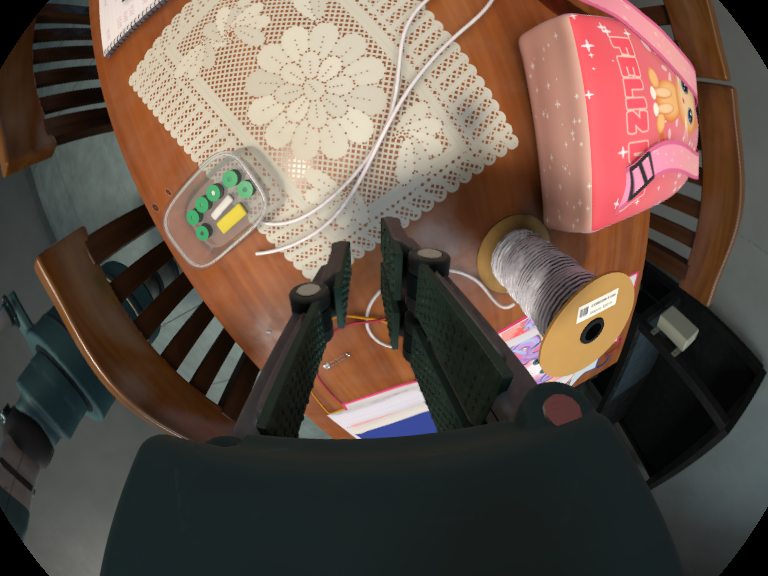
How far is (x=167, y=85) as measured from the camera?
18.1 cm

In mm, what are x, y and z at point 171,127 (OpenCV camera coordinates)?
(-264, -199, 213)

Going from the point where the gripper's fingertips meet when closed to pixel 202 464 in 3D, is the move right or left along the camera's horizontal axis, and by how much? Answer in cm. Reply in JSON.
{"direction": "left", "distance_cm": 2.1}

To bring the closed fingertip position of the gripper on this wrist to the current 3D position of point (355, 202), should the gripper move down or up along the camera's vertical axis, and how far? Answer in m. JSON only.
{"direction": "up", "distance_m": 0.086}

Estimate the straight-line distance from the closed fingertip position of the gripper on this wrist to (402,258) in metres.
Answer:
0.055

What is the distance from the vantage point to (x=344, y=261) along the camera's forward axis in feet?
0.511

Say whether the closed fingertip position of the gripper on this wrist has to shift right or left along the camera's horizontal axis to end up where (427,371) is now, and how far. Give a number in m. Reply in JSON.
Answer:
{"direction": "right", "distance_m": 0.031}

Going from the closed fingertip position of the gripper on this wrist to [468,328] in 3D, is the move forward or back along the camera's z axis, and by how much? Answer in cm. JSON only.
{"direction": "back", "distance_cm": 10.1}

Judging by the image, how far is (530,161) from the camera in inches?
10.82

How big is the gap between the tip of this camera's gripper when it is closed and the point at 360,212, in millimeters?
146

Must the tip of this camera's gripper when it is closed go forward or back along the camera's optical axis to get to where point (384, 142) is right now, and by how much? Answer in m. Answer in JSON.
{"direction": "forward", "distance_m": 0.084}

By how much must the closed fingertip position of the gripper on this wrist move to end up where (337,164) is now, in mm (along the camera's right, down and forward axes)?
(-39, -124, 93)

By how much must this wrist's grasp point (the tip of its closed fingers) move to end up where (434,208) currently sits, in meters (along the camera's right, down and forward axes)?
(0.072, -0.083, 0.128)

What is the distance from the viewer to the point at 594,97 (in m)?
0.141

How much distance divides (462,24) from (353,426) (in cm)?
70.2

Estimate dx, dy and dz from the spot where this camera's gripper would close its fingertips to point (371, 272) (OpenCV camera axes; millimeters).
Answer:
(-4, -8, 166)

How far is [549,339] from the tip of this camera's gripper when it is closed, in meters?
0.163

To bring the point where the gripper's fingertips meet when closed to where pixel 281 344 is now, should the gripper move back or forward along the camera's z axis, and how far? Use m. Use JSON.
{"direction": "back", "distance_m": 0.075}

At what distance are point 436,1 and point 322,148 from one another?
228 millimetres

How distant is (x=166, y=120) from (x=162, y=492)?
383 mm
